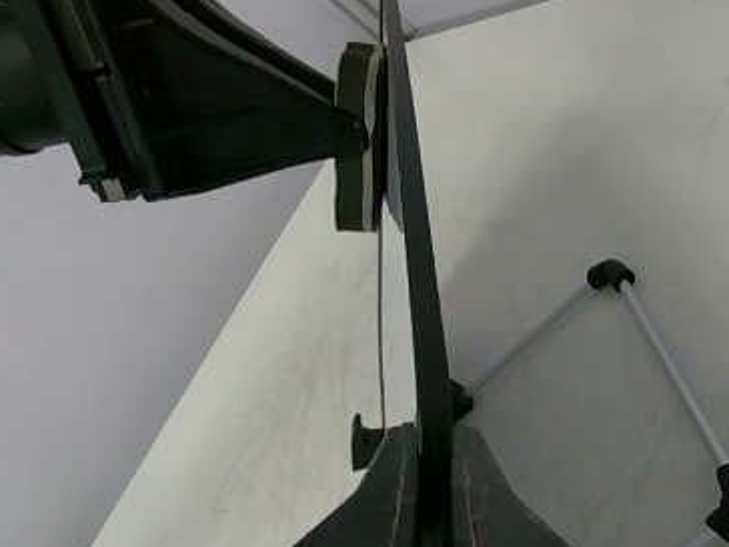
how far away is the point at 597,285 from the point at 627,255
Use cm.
2.0
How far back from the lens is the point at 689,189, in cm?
34.9
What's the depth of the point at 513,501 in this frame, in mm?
99
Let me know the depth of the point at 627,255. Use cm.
36.0
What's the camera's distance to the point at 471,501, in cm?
9.9
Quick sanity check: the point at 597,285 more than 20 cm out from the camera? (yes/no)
Yes.
